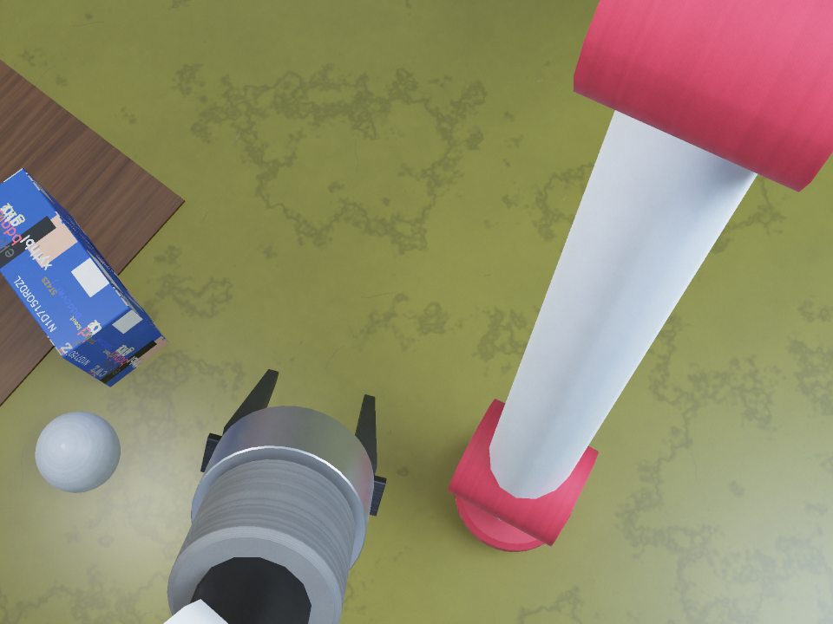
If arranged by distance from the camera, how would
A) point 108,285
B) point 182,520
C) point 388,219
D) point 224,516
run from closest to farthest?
1. point 224,516
2. point 108,285
3. point 182,520
4. point 388,219

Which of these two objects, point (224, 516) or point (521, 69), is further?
point (521, 69)

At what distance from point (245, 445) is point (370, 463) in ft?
0.22

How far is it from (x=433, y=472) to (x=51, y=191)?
0.37 metres

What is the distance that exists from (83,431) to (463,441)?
0.26m

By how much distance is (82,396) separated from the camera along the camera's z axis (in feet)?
2.43

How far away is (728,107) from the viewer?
9.82 inches

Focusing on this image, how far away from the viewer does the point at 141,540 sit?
708mm

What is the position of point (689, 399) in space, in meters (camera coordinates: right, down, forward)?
(0.197, 0.064, 0.719)

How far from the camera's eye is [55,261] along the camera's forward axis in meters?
0.67

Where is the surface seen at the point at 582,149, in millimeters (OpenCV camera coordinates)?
(130, -127, 778)

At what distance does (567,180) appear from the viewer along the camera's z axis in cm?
77.2

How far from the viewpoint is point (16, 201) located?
681 mm

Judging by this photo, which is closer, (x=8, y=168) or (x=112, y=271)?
(x=112, y=271)

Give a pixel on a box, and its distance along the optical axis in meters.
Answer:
(70,285), 0.662 meters

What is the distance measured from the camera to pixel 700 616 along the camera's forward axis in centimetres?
67.7

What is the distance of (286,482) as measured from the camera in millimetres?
426

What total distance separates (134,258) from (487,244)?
272mm
